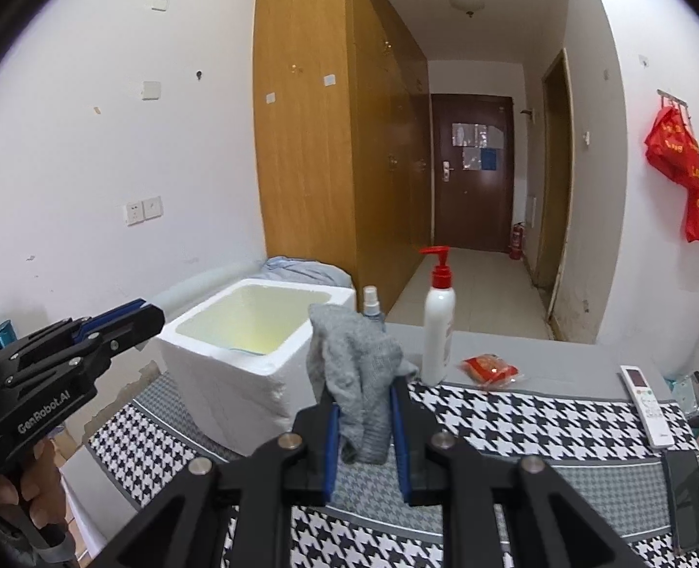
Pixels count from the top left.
At what distance from the camera does the white pump bottle at pixel 438,330 appear? [centimetres] Just the number.
37.7
Please report the distance between the lens and the surface at 598,309. [centimetres] Just the number.
106.3
What's the depth to the surface at 341,538? [centimetres] Just the number.
20.8
distance from the surface at 386,81 to the white pump bottle at pixel 438,330? [centimetres] Just the number.
196.9
If I'm looking through this camera, how far away is the surface at 308,434? [centimetres] Just the number.
8.0
